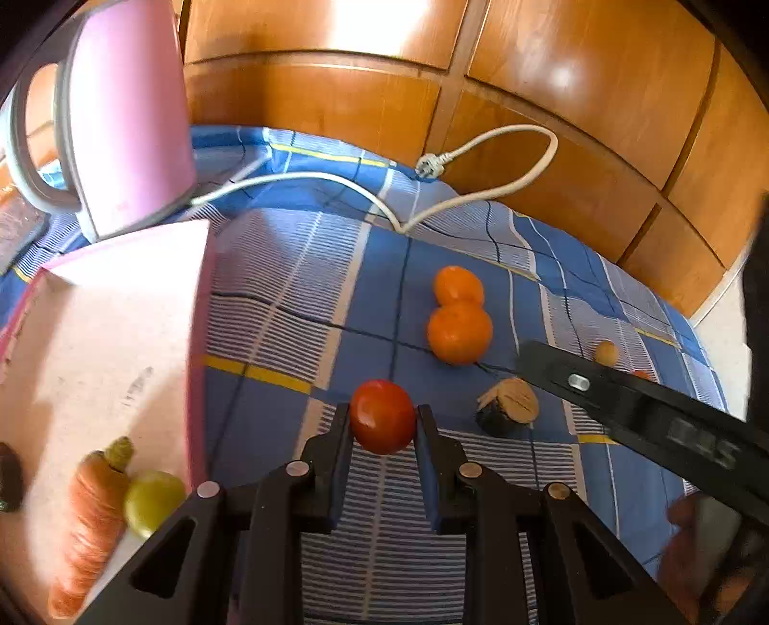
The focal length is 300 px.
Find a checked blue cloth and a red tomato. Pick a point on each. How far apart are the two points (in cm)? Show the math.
Checked blue cloth: pixel (289, 289), depth ≈ 18.8 cm
Red tomato: pixel (382, 416), depth ≈ 10.6 cm
Gap in the image plane ≈ 8.7 cm
Depth gap = 18.8 - 10.6 = 8.2 cm
Distance = √(gap in the image plane² + depth gap²) = √(8.7² + 8.2²) = 12.0 cm
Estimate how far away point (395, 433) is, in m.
0.107
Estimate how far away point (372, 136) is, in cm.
31.3
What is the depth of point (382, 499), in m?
0.121
